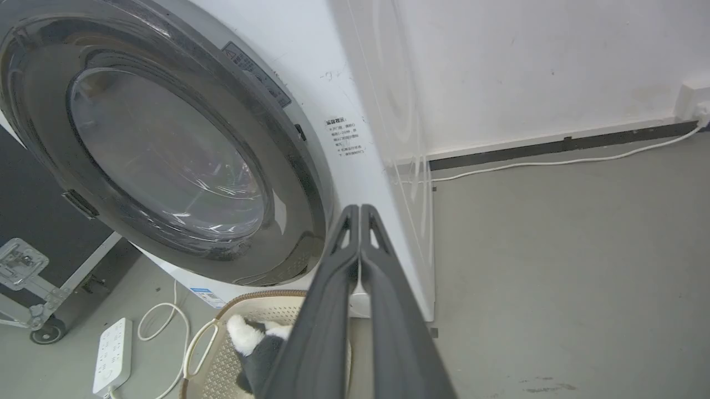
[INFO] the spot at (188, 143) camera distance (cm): 40
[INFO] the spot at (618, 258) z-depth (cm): 54
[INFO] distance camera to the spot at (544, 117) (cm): 74
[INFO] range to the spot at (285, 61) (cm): 25
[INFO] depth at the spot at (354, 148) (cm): 30
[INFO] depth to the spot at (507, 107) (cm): 75
